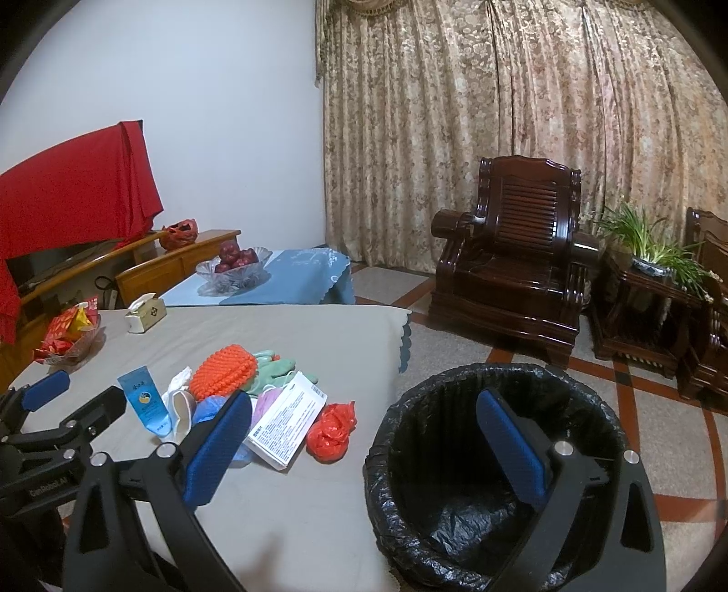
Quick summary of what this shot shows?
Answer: A robot gripper's view of a living room, with a cloth-covered table holding assorted items, a black-lined bin beside it, and dark wooden furniture by patterned curtains.
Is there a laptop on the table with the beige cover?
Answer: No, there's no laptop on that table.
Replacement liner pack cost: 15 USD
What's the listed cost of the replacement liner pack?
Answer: 15 USD
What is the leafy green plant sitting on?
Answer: A dark wooden side table
What is the distance between the camera and the spot at pixel (155, 364)? A rough figure will do.
Answer: About 48 centimeters
